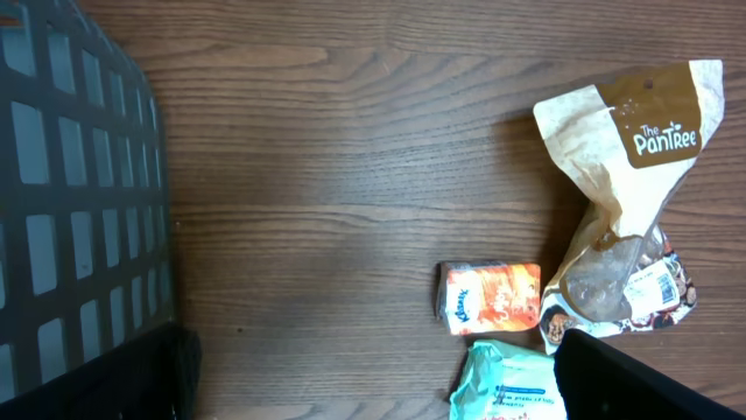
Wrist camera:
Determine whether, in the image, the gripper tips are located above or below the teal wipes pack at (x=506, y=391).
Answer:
above
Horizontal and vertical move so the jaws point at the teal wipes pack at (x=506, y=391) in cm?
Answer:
right by 10.4 / down by 18.3
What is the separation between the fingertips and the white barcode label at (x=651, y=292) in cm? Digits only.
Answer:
30.8
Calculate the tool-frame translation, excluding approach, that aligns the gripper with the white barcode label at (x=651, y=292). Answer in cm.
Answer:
right by 22.4 / down by 12.0
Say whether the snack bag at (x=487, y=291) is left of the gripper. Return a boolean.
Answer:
false
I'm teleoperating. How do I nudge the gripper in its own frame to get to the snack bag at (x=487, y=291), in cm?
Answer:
right by 8.7 / down by 11.0 / forward by 16.3
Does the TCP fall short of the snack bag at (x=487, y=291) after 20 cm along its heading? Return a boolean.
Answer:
false
